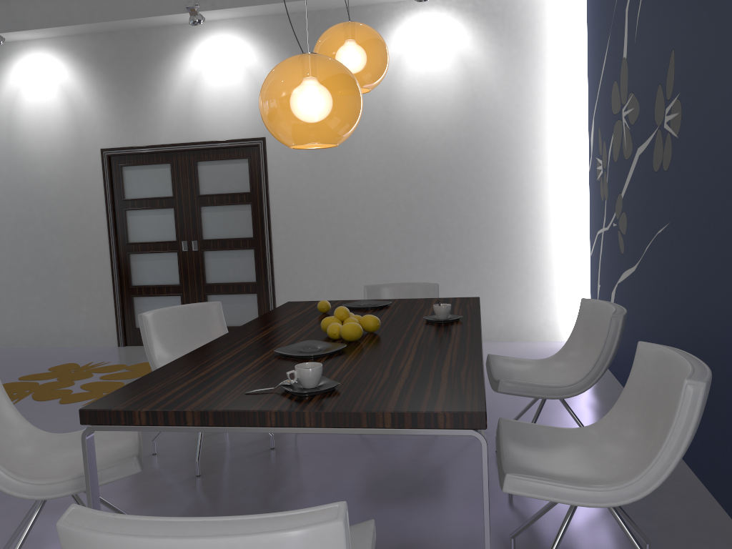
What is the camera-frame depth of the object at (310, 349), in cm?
237.1
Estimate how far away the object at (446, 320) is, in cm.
289.3
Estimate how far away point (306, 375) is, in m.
1.822
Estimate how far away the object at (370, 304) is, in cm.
343.4
